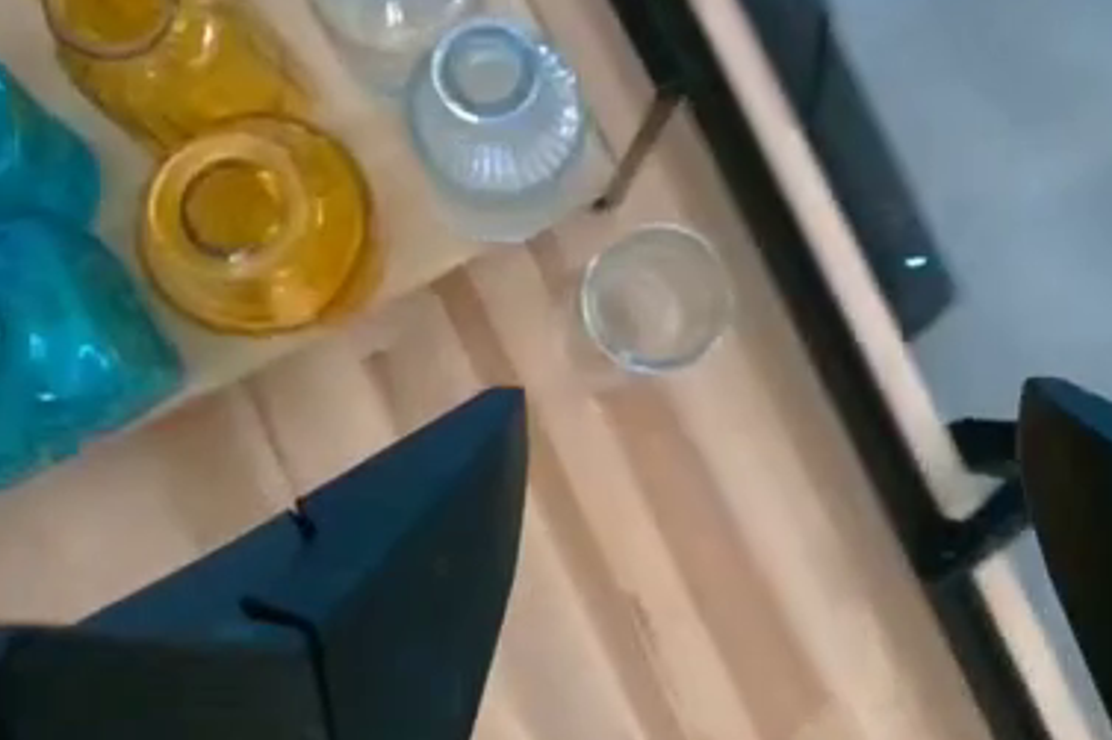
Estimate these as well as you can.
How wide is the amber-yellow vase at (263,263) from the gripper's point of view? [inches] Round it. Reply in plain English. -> Side to side, the width of the amber-yellow vase at (263,263) is about 3 inches.
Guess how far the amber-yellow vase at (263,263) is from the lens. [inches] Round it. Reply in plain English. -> The estimated depth of the amber-yellow vase at (263,263) from the camera is 11 inches.
